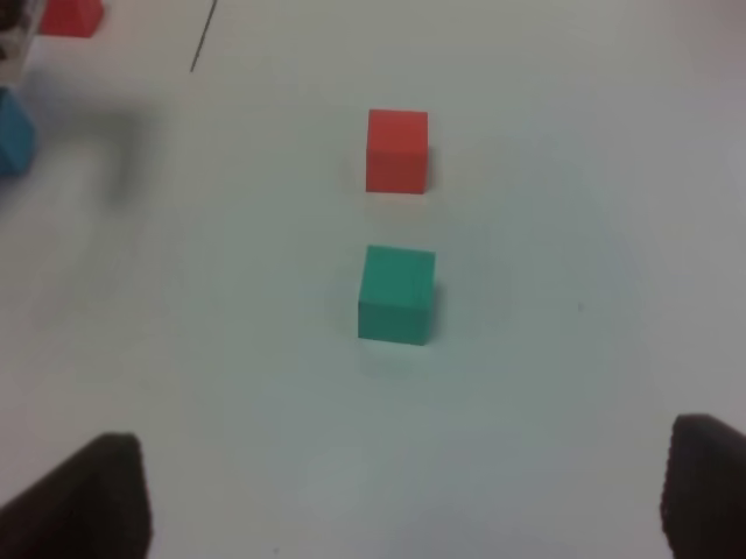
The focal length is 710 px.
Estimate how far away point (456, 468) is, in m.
0.370
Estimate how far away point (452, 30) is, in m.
0.618
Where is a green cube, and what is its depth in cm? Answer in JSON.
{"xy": [396, 294], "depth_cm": 38.7}
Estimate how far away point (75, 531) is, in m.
0.095
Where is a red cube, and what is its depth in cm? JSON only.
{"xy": [396, 148], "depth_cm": 46.2}
